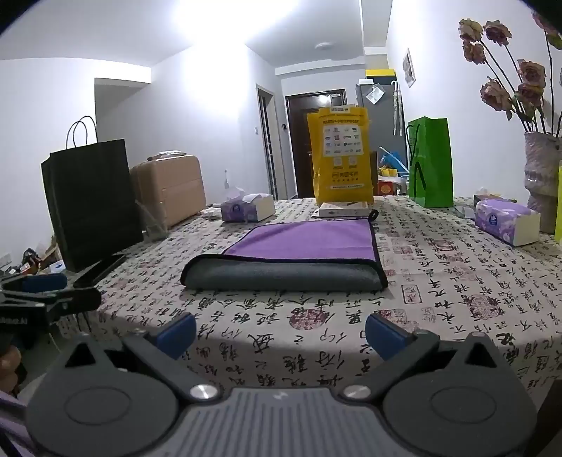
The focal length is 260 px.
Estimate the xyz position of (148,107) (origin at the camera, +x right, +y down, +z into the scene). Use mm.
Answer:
(-1953, -2144, 3002)

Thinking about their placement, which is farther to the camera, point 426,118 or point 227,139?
point 227,139

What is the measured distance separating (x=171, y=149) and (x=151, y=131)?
50.6cm

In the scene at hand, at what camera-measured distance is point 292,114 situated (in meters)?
4.555

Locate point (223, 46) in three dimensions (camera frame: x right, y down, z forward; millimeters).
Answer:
(-754, -2666, 2502)

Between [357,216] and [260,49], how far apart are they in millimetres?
3974

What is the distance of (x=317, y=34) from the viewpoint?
8.952 ft

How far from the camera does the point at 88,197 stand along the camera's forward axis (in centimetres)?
53.7

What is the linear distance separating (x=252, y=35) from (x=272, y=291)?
3816 millimetres

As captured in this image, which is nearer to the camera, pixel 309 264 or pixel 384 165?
pixel 309 264

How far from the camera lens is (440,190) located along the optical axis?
64.1 cm

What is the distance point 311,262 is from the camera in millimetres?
351

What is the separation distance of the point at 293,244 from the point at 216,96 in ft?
10.210

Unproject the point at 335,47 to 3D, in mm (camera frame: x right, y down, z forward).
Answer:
(862, -3322, 3158)

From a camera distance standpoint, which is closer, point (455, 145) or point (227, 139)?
point (455, 145)

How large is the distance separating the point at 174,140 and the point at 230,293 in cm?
347.3

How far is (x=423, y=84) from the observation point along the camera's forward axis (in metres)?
1.557

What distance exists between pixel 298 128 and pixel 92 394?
5.207 meters

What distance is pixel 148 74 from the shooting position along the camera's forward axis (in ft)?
9.167

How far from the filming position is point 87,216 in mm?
540

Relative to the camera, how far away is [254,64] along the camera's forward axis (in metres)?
3.201

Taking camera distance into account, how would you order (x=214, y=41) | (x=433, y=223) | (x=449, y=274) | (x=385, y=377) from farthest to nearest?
(x=214, y=41)
(x=433, y=223)
(x=449, y=274)
(x=385, y=377)

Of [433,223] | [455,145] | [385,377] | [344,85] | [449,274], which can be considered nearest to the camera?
[385,377]
